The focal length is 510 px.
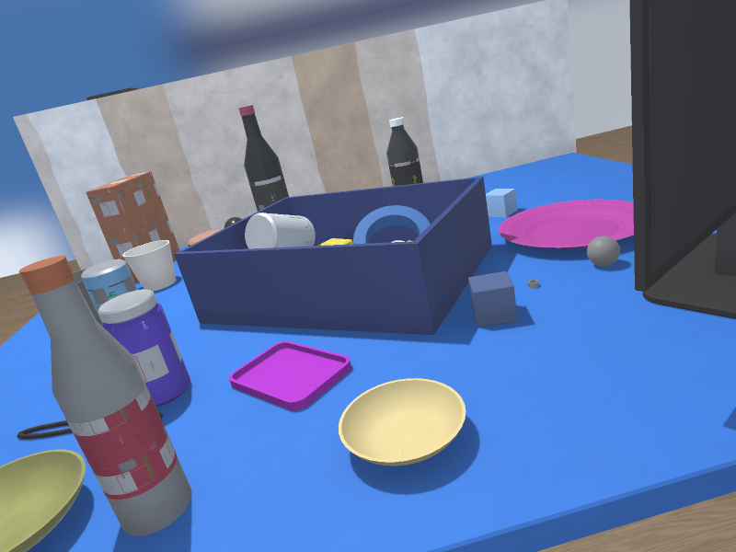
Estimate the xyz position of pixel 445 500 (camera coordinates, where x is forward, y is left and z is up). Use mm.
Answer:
(384, -59, -170)

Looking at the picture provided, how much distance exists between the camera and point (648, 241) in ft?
1.26

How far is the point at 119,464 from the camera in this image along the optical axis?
1.275ft

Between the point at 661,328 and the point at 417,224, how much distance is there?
12.66 inches

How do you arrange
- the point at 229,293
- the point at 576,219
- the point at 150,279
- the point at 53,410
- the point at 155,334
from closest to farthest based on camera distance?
the point at 155,334 < the point at 53,410 < the point at 229,293 < the point at 576,219 < the point at 150,279

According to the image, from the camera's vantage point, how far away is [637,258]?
391 mm

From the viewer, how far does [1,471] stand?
0.49m

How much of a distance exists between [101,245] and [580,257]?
1129mm

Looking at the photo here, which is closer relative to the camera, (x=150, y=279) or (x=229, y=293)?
(x=229, y=293)

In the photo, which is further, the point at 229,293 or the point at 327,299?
the point at 229,293

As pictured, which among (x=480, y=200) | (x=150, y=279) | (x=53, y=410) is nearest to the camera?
(x=53, y=410)

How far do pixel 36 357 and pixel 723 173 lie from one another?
0.96 m

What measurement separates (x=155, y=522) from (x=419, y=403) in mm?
248

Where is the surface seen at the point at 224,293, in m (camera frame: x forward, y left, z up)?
(0.757, 0.215, -0.027)

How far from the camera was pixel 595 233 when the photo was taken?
806 millimetres

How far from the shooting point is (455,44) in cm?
125.7

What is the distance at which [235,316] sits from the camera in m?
0.77

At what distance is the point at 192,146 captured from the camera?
1.24 metres

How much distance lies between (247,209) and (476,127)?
2.090 ft

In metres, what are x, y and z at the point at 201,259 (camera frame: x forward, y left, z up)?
(0.748, 0.247, 0.024)

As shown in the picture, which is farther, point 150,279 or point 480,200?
point 150,279

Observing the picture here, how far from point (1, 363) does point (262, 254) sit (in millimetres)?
508

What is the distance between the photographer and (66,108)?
1.17 meters
